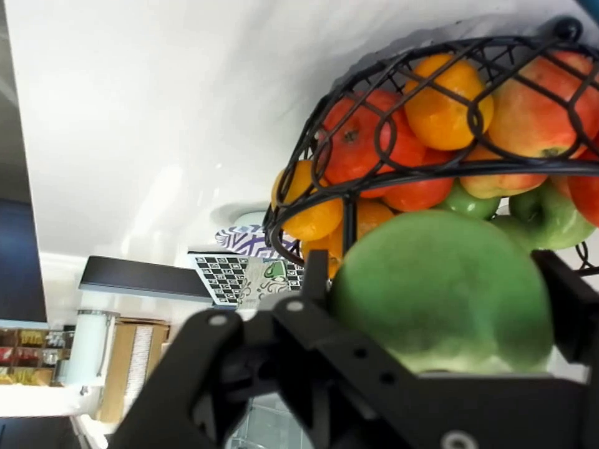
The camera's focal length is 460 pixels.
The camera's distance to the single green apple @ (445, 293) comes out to 13 centimetres.
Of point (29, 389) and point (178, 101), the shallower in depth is point (178, 101).
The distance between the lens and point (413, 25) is 26 centimetres.
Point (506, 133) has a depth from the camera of 25 centimetres.
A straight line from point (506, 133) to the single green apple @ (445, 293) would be 16 centimetres long.
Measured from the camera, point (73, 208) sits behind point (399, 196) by 32 centimetres.
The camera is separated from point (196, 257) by 84 centimetres.
